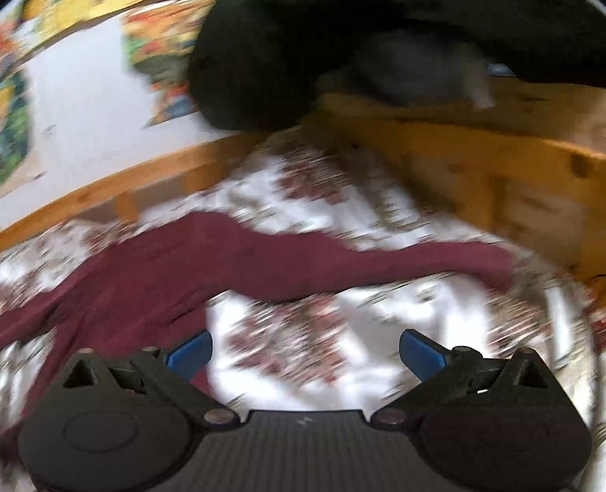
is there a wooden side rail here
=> yes
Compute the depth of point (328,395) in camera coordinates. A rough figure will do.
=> about 25cm
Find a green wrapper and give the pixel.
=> not visible
